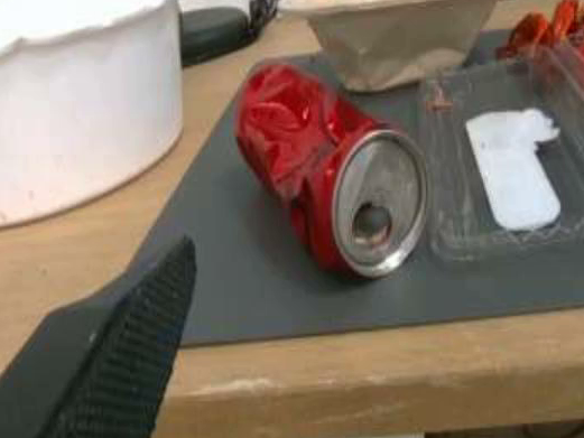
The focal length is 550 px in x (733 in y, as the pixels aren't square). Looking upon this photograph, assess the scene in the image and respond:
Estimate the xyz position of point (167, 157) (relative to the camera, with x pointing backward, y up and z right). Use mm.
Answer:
(-442, 36, -95)

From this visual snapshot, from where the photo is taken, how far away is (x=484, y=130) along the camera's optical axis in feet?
1.123

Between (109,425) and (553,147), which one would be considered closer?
(109,425)

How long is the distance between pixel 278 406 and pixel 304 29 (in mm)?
537

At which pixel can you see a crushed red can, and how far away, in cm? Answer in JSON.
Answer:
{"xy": [327, 164], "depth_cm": 24.9}

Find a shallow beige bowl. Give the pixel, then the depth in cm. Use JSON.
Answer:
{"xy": [406, 15], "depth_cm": 40.9}

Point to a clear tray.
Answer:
(529, 164)

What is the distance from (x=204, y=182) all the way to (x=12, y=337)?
136mm

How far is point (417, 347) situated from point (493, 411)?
0.035 metres

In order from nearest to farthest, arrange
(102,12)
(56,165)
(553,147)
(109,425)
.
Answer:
(109,425), (553,147), (56,165), (102,12)

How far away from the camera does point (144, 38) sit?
38.5cm

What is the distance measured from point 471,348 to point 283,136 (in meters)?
0.144

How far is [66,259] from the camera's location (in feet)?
1.139

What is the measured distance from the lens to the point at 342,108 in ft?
0.947

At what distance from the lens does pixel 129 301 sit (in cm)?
9.6

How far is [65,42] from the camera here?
13.58 inches

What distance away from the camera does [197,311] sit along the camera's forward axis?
272mm

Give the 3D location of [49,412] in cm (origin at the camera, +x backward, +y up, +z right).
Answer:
(-7.7, -1.9, -3.1)

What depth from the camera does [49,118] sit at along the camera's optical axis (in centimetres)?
36.2

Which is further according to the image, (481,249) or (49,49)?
(49,49)
